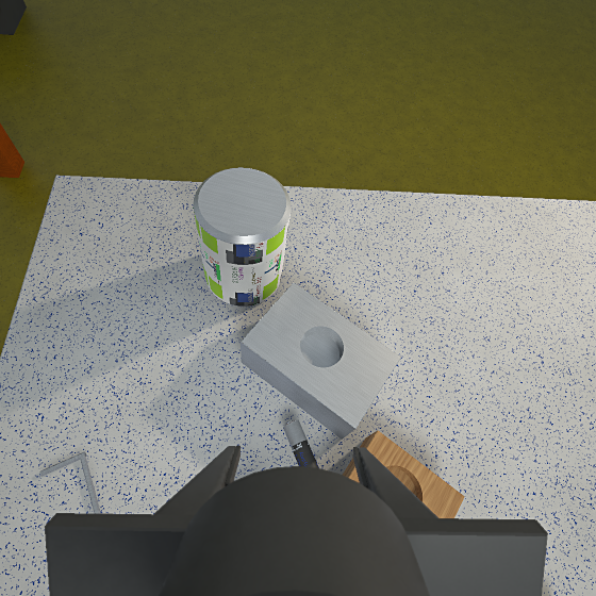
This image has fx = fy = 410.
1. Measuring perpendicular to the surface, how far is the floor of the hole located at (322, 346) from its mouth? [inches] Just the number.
0.6
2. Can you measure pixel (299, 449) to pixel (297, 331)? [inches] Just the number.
3.6
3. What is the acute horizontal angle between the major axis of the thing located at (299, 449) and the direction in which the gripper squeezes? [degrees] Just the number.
65
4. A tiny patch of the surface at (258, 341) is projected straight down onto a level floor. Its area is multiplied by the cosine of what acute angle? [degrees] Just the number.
0
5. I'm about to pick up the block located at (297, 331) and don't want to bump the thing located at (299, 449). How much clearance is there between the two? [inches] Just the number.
0.4
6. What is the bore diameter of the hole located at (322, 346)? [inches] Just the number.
1.4
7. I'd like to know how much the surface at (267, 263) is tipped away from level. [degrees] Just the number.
90
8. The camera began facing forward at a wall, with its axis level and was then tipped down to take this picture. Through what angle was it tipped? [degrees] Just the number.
62
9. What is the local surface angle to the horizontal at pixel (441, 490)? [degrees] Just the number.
0
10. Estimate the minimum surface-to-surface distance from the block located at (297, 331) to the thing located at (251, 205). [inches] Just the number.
0.7
